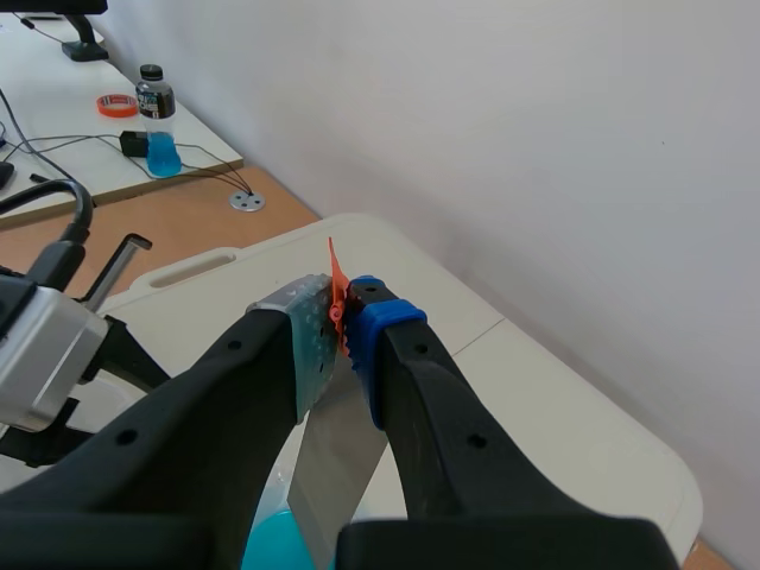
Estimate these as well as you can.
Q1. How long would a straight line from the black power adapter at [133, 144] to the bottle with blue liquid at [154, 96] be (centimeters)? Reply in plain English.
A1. About 16.8 cm apart.

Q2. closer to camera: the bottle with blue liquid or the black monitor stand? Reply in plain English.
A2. The closer one is the bottle with blue liquid.

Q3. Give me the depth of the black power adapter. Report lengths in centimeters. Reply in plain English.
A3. 99.3 cm or so.

